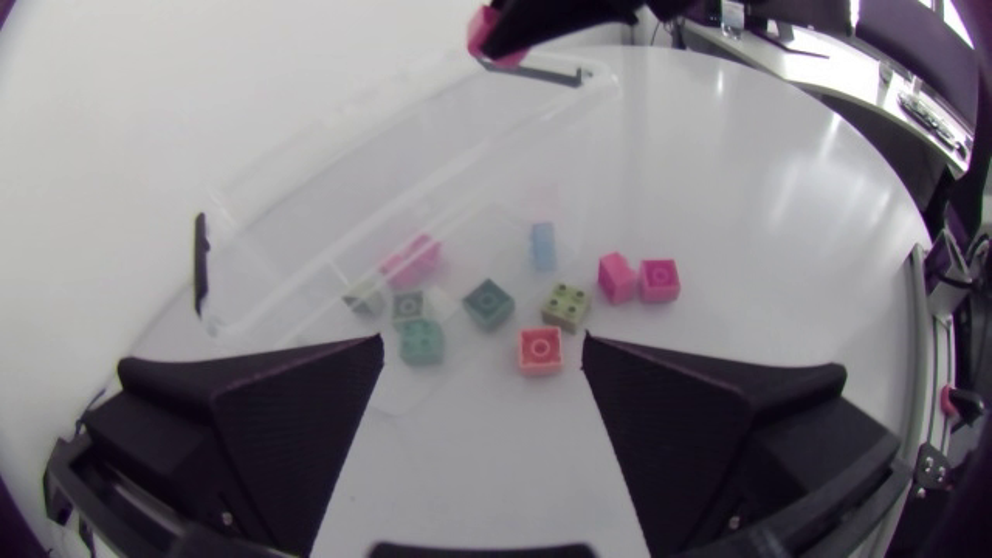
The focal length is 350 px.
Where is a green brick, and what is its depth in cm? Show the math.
Position in the image: (566, 304)
Edge pixels: (549, 299), (583, 317)
Size in pixels = sqrt((583 - 549)^2 + (317 - 299)^2) = 38 px
True size ≈ 3.2 cm
Distance from the camera = focal length * true size / size in pixels = 350 * 3.2 / 38 = 29.5 cm
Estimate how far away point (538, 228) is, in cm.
25.0
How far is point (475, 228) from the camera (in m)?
0.20
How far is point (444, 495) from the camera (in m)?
0.21
